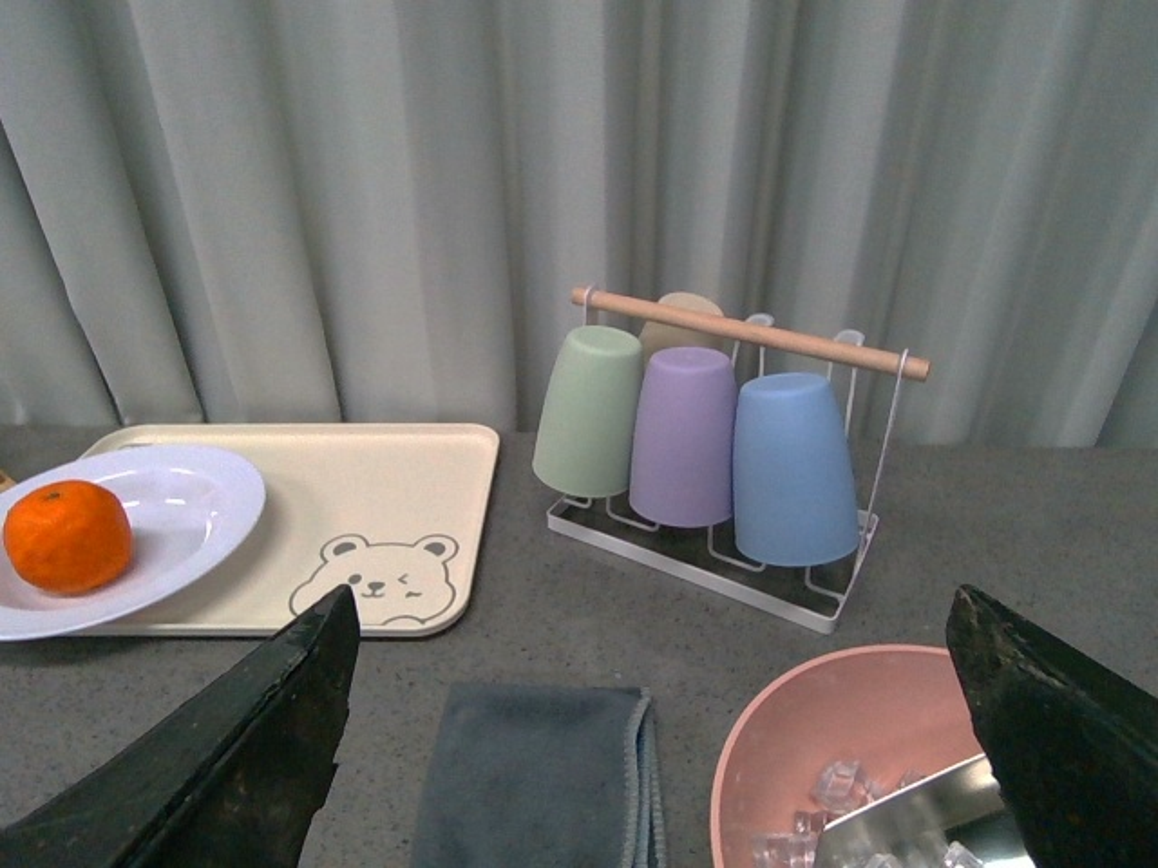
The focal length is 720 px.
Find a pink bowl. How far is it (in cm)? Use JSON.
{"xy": [882, 706], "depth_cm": 33.6}
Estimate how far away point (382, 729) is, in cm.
41.7
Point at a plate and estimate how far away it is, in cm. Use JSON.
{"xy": [190, 498], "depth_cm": 61.6}
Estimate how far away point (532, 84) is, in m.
0.580
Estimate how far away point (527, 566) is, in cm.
54.1
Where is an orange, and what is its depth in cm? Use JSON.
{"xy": [66, 532], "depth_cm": 48.8}
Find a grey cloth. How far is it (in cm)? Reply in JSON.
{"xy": [545, 773], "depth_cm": 37.6}
